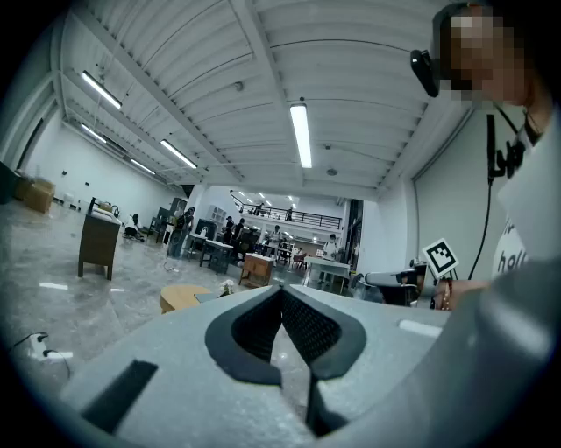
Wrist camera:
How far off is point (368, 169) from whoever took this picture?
7.4 ft
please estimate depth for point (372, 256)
8.9 ft
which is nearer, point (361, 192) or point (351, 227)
point (361, 192)
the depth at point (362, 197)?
9.6 ft
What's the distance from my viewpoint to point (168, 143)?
7.2 ft
